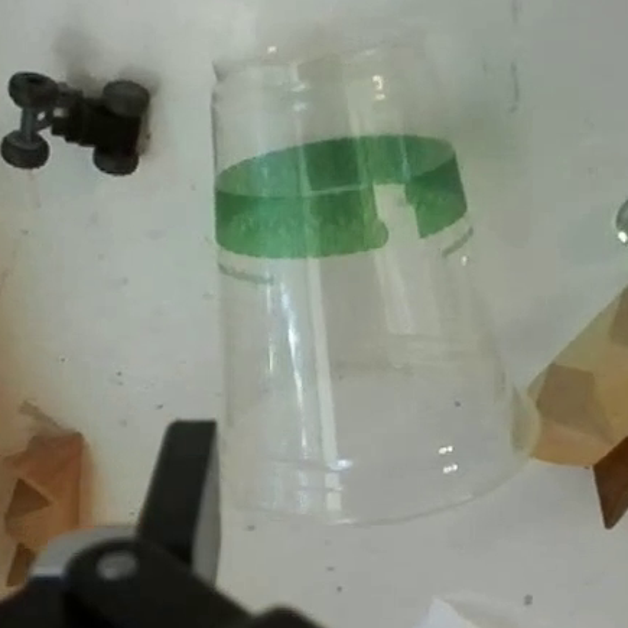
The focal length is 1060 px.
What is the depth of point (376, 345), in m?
0.334
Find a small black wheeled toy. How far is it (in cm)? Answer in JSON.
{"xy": [81, 121], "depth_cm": 29.3}
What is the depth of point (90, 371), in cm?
35.9
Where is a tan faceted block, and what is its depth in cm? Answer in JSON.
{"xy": [627, 364], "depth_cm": 30.4}
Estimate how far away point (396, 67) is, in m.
0.285
